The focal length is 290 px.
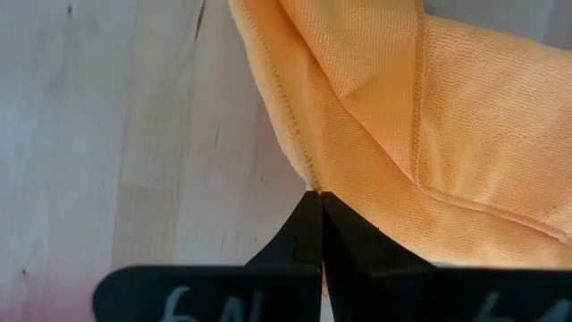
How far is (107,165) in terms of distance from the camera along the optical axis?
0.666 ft

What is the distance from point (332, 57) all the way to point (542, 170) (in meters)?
0.174

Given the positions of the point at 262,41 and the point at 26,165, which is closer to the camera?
the point at 262,41

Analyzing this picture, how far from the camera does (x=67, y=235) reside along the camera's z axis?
0.211 metres

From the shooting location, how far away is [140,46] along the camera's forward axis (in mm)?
191

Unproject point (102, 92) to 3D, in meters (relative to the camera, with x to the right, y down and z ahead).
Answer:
(-0.124, -0.047, 0.195)

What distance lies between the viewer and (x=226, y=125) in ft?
0.658

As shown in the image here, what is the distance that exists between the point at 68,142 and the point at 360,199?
20.7 cm

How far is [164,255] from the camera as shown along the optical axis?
8.45 inches

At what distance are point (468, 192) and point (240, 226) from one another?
16.7cm

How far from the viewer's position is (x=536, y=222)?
21.2cm

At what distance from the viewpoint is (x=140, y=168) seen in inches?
8.03

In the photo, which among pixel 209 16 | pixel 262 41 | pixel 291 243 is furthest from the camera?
pixel 209 16

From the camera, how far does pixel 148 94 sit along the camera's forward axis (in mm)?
196

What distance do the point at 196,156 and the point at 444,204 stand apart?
180 mm

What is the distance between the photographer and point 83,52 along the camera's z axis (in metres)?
0.191

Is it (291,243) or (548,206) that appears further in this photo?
(548,206)

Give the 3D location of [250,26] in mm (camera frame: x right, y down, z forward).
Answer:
(-19, -72, 154)

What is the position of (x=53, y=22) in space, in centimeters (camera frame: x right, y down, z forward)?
(-15.2, -9.0, 18.8)

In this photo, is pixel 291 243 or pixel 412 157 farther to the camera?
pixel 412 157

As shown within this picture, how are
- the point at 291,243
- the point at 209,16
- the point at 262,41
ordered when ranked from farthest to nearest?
the point at 209,16 → the point at 262,41 → the point at 291,243

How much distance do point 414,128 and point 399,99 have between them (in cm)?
2.2

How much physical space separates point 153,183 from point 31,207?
3.55 inches
